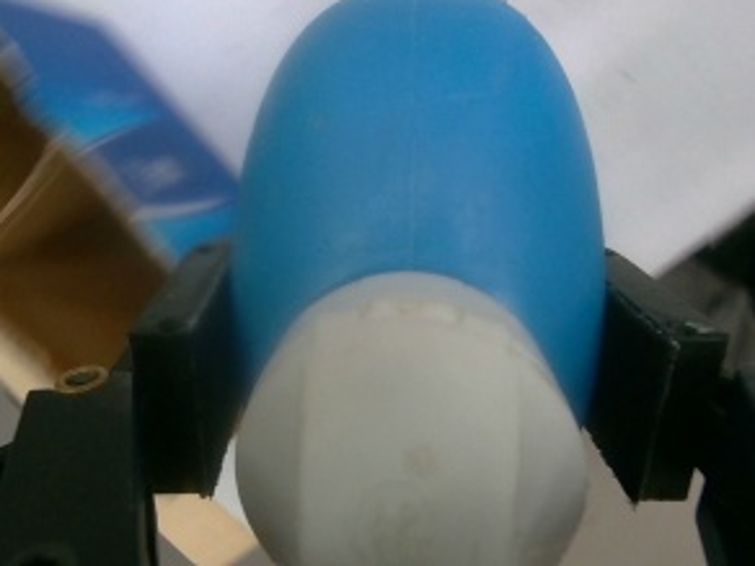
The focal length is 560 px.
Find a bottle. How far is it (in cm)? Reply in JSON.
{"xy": [420, 257], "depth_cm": 7.3}
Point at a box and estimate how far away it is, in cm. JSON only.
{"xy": [9, 171], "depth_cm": 33.9}
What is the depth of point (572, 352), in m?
0.079
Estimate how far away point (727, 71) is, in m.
0.349
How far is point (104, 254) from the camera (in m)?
0.376
